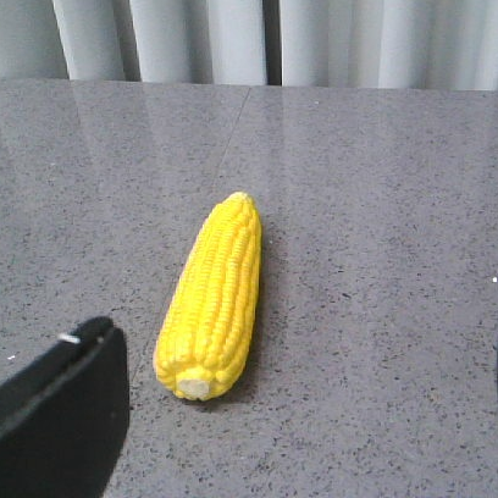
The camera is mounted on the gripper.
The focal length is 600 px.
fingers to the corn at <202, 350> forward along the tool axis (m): 0.171
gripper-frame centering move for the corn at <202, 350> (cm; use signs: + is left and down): [5.9, 12.0]
